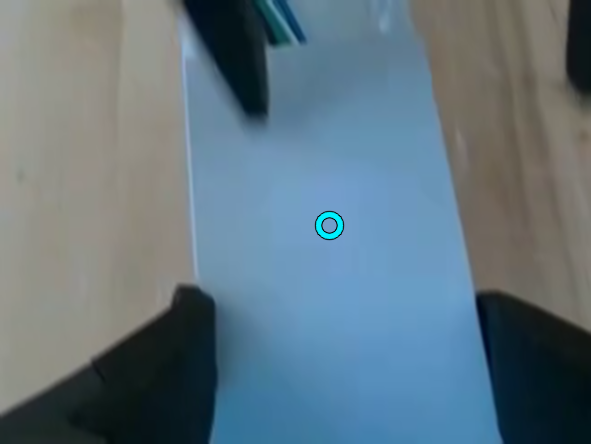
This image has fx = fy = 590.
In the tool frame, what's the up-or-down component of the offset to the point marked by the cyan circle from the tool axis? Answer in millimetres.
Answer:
up: 18 millimeters
